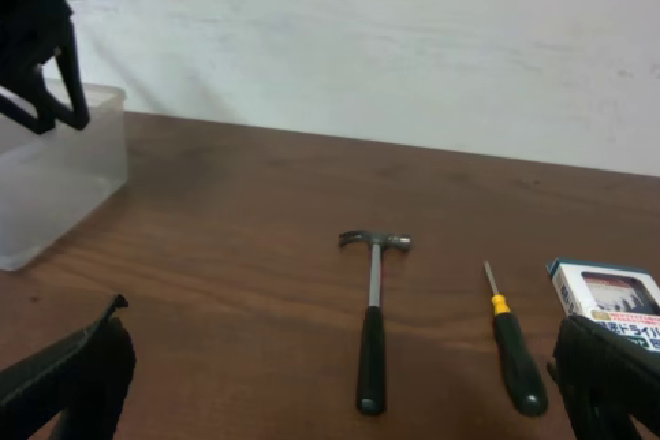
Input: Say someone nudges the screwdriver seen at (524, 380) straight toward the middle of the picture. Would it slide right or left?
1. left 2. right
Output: 1.
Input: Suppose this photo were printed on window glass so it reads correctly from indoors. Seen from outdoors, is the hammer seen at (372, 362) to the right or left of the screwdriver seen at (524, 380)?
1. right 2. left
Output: 1.
